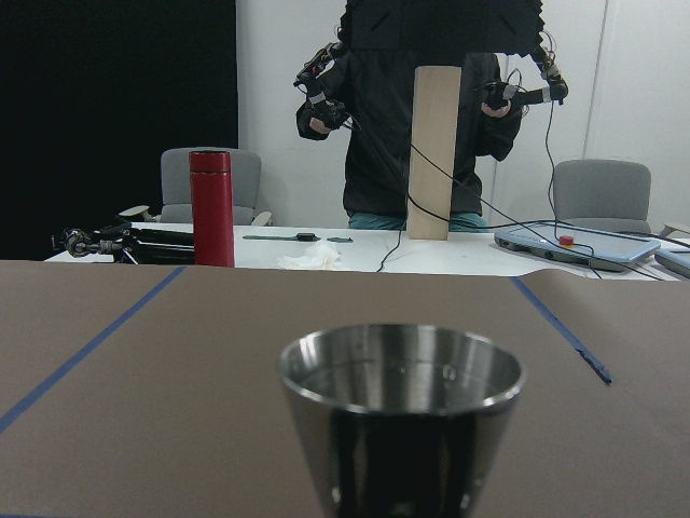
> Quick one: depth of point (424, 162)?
Roughly 116 cm.
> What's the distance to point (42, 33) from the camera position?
Roughly 205 cm.
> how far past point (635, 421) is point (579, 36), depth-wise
Roughly 196 cm.
